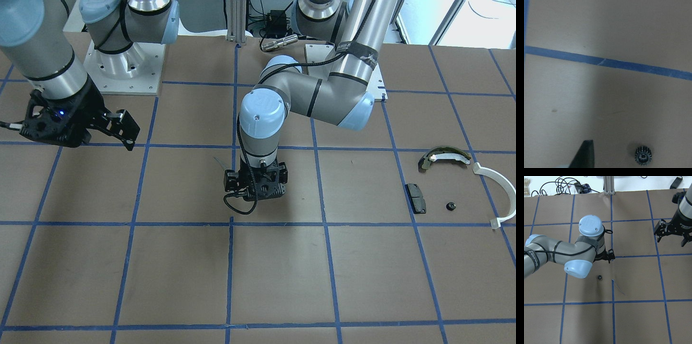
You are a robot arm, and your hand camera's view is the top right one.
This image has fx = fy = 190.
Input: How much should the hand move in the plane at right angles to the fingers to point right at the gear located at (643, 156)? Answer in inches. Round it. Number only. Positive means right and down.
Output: (0, 2)
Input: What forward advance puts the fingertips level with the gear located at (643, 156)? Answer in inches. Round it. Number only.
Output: 3
